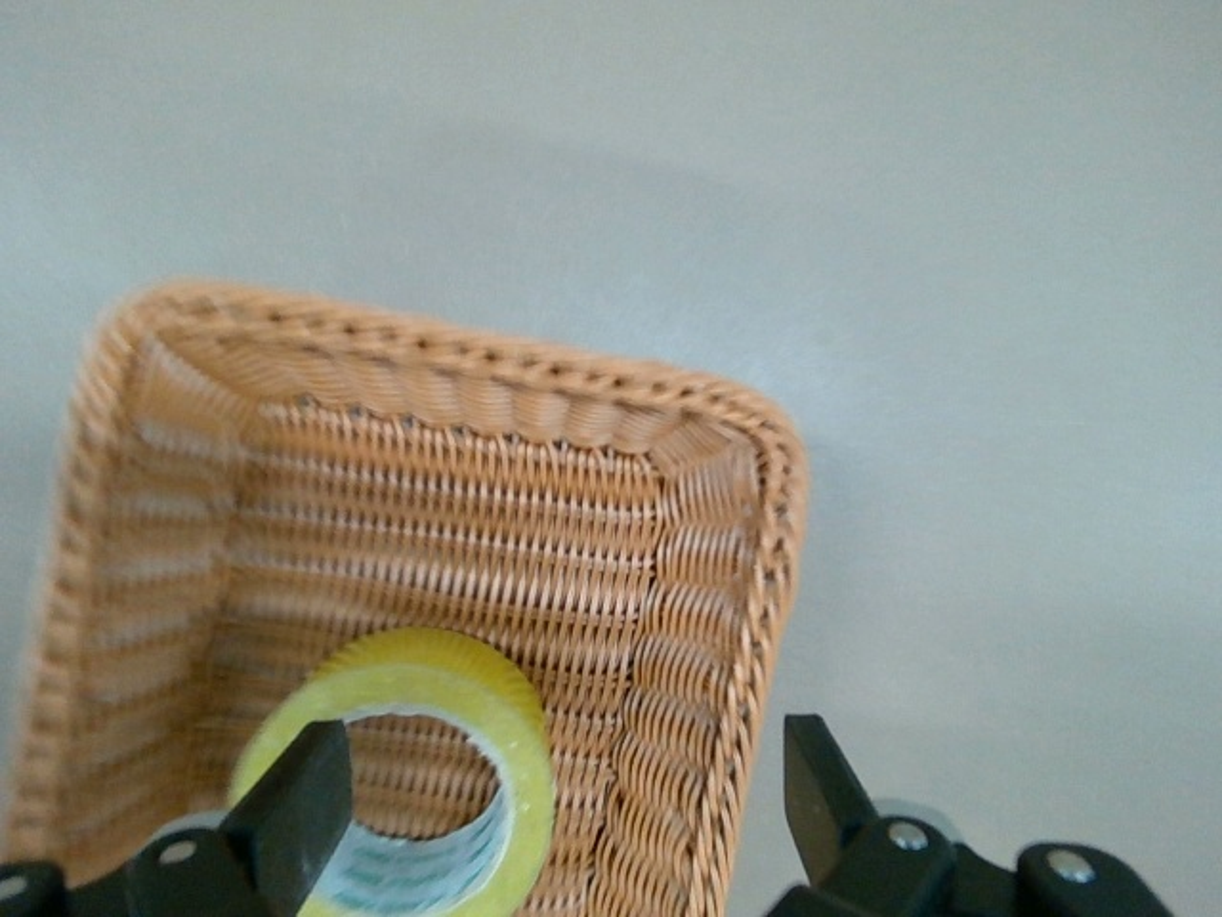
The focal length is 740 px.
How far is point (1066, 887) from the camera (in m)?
0.091
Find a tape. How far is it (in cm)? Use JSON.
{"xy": [411, 767], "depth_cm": 30.5}
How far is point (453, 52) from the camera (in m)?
0.296
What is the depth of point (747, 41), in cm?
31.0
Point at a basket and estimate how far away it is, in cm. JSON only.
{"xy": [478, 495], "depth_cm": 30.2}
